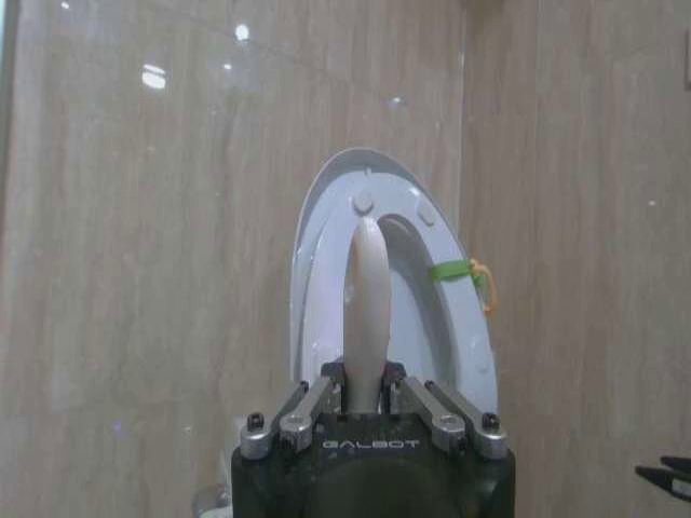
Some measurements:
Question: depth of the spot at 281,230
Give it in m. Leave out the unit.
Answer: 0.747

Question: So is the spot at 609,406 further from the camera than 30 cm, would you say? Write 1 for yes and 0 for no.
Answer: 1

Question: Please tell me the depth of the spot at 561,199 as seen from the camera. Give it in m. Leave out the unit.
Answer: 0.835

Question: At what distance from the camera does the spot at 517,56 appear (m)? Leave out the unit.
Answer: 0.917

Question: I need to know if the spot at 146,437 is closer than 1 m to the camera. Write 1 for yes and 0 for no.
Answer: 1

